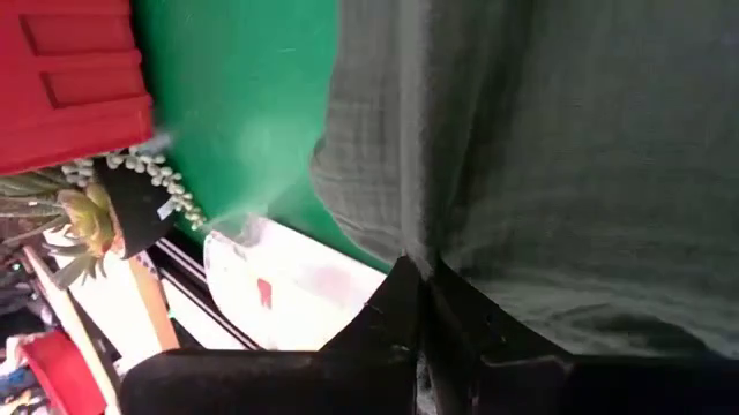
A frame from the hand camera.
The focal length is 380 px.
Depth ordering question: the surface at [464, 115] in front of the surface at [106, 30] relative to the camera? (Y/N)

Y

Depth ordering question: the surface at [271, 229] in front of the surface at [204, 288] relative to the camera? (Y/N)

Y

Depth ordering question: the surface at [152, 40] in front of the surface at [646, 281] relative to the camera? (Y/N)

N

Estimate how far from the lens the surface at [470, 273] is.

6.2 in

Find the real distance, not the image one, between the surface at [646, 281] and the surface at [470, 273].

2.4 in

Between the surface at [204, 288] and the surface at [106, 30], how far is it?

9.4 in

